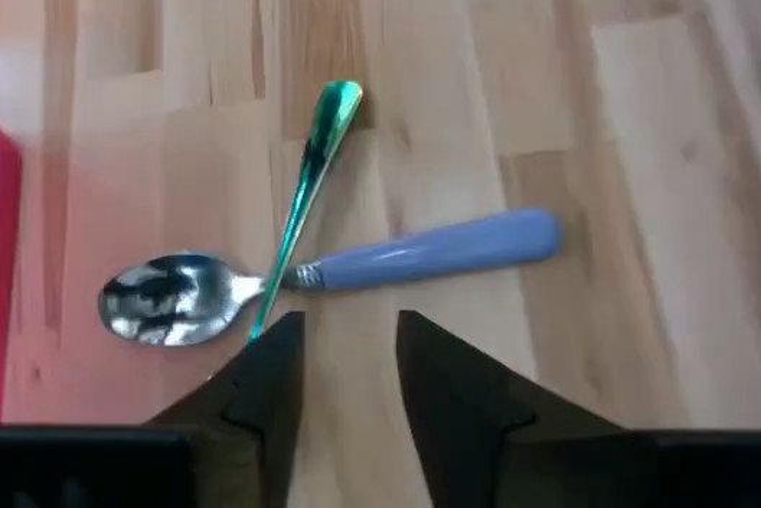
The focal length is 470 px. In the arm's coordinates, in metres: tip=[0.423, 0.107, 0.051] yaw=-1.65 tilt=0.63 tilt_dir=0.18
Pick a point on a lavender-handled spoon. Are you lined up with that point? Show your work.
Lavender-handled spoon: at (412, 256)
Going straight down, the gripper lands at: (374, 348)
Error right in the image ≈ 0.015 m
Error up in the image ≈ 0.030 m
Image right, in the arm's axes = (cos(yaw), sin(yaw)) = (cos(-1.65), sin(-1.65)) = (-0.079, -0.997)
Image up, in the arm's axes = (-sin(yaw), cos(yaw)) = (0.997, -0.079)
Move = error right × image right + error up × image up = 0.015 × (-0.079, -0.997) + 0.030 × (0.997, -0.079) = (0.029, -0.017) m
New position = tip + move = (0.423, 0.107) + (0.029, -0.017) = (0.452, 0.090) m
Length of the move = √(0.029² + (-0.017)²) = 0.034 m
Lined up (within 0.02 m)? 0.034 ≥ 0.02, so no
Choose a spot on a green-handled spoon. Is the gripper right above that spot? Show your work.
Green-handled spoon: at (309, 176)
Going straight down, the gripper lands at: (374, 348)
Error right in the image ≈ -0.022 m
Error up in the image ≈ 0.064 m
Image right, in the arm's axes = (cos(yaw), sin(yaw)) = (cos(-1.65), sin(-1.65)) = (-0.079, -0.997)
Image up, in the arm's axes = (-sin(yaw), cos(yaw)) = (0.997, -0.079)
Move = error right × image right + error up × image up = -0.022 × (-0.079, -0.997) + 0.064 × (0.997, -0.079) = (0.066, 0.017) m
New position = tip + move = (0.423, 0.107) + (0.066, 0.017) = (0.489, 0.124) m
Length of the move = √(0.066² + 0.017²) = 0.068 m
Lined up (within 0.02 m)? 0.068 ≥ 0.02, so no
